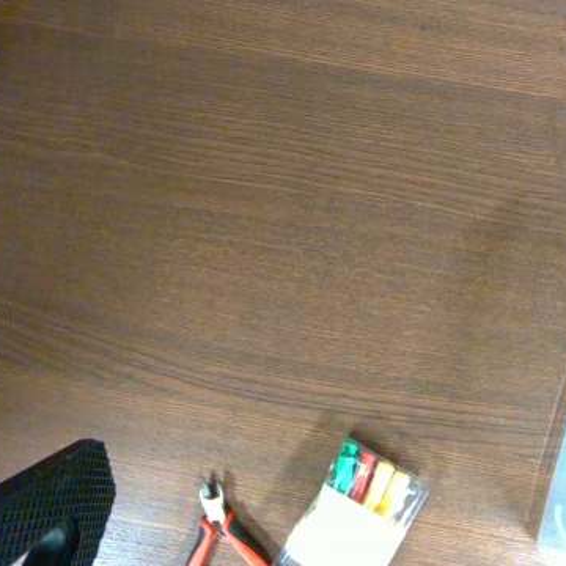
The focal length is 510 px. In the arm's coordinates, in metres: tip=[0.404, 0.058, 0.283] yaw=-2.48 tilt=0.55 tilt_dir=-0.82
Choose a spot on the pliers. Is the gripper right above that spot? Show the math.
Pliers: at (220, 524)
Spot straight below the gripper: (375, 364)
Offset right in the picture ≈ -0.112 m
Offset up in the picture ≈ -0.118 m
Picture right, in the arm's axes = (cos(yaw), sin(yaw)) = (cos(-2.48), sin(-2.48)) = (-0.789, -0.614)
Picture up, in the arm's axes = (-sin(yaw), cos(yaw)) = (0.614, -0.789)
Move = offset right * picture right + offset up * picture up = -0.112 * (-0.789, -0.614) + (-0.118) * (0.614, -0.789) = (0.016, 0.162) m
Target = tip + move = (0.404, 0.058) + (0.016, 0.162) = (0.420, 0.220) m
Distance to move = sqrt(0.016^2 + 0.162^2) = 0.163 m
Lined up (within 0.02 m)? 0.163 >= 0.02, so no
